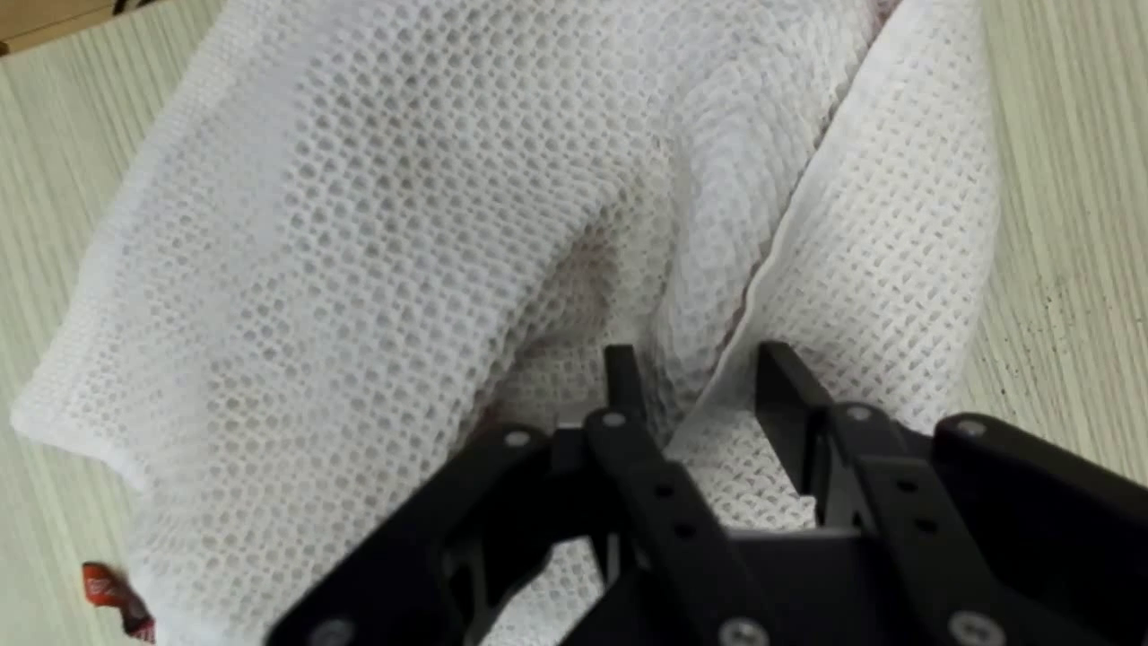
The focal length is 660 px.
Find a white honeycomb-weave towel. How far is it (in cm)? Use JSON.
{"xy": [460, 189], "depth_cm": 16.8}
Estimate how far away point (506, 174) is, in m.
0.171
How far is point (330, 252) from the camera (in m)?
0.161
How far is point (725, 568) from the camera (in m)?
0.079
